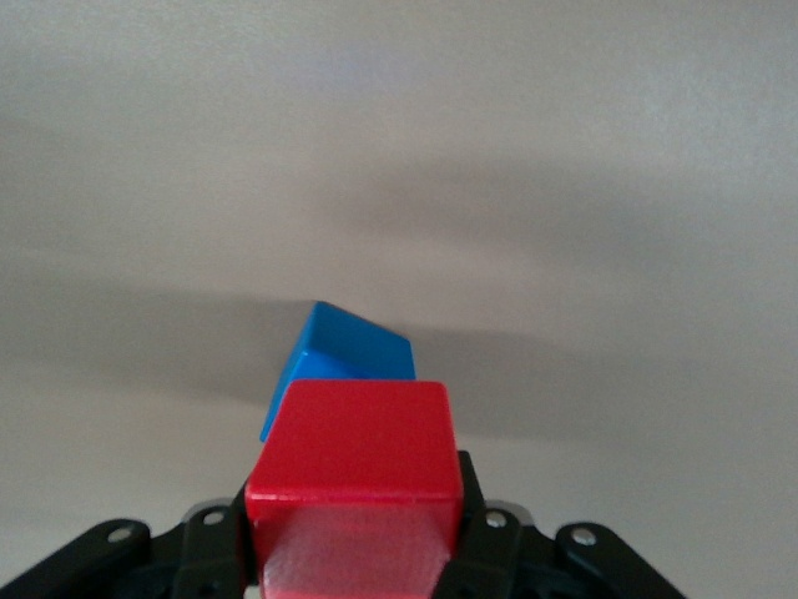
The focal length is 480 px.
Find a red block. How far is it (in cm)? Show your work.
Pixel: (355, 483)
Edges: (246, 489), (461, 489)
Span in pixels = 461 - 246 = 215 px
Real span ~ 5.0 cm
Depth = focal length * real span / span in pixels = 480 * 5.0 / 215 = 11.2 cm
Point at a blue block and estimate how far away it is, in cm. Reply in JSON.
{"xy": [339, 346], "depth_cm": 19.9}
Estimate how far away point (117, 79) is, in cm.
18.8
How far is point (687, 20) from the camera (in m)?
0.189
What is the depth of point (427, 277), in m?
0.225
